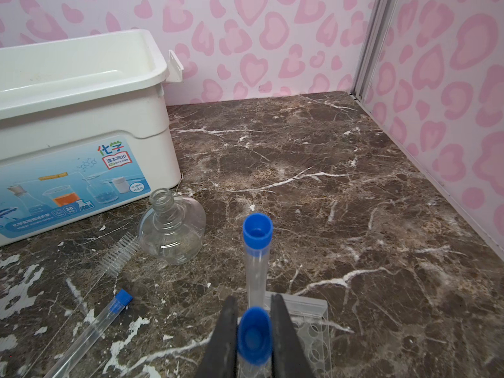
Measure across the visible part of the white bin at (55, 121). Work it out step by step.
Physical size ≈ 26.6 cm
Opposite edges: (47, 42), (72, 221)
Size in the image = √((72 − 47)² + (221 − 42)²) = 181 px
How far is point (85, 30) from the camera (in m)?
0.47
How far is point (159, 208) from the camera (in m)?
0.23
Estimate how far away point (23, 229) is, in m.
0.29
